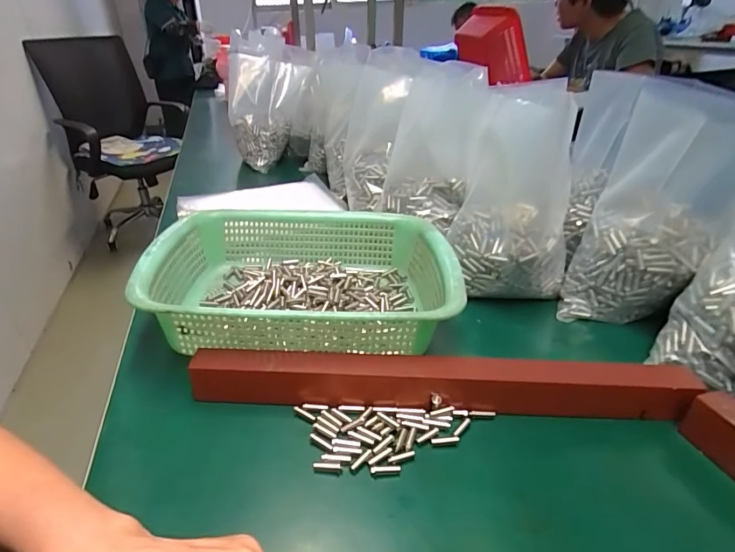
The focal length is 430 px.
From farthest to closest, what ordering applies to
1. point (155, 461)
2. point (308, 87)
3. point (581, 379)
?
1. point (308, 87)
2. point (581, 379)
3. point (155, 461)

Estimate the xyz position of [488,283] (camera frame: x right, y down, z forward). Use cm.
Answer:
(13.1, 0.8, 48.4)

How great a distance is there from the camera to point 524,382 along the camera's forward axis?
1.133 feet

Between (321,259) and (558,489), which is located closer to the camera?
(558,489)

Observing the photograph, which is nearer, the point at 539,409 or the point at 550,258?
the point at 539,409

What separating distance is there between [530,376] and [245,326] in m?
0.23

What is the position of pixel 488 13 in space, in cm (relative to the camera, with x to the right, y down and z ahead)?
(33.7, -74.1, 125.0)

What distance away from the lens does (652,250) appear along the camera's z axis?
1.420 feet

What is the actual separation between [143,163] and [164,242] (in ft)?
6.06

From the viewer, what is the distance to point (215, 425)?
1.123 ft

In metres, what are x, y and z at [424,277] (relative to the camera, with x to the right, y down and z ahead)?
(0.063, 0.001, 0.492)

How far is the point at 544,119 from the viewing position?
1.378 ft

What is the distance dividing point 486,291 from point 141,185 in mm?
2142

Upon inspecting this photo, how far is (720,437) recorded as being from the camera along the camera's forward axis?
1.052 feet

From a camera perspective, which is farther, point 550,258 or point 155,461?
point 550,258

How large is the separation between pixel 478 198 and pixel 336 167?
319mm

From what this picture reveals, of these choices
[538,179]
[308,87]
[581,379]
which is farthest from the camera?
[308,87]

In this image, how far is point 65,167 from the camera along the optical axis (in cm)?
190.9

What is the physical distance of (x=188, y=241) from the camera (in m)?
0.46

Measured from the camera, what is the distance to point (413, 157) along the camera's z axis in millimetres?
544

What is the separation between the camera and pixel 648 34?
1133 mm

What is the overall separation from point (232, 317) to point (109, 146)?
2.11m

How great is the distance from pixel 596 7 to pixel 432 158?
1.10m
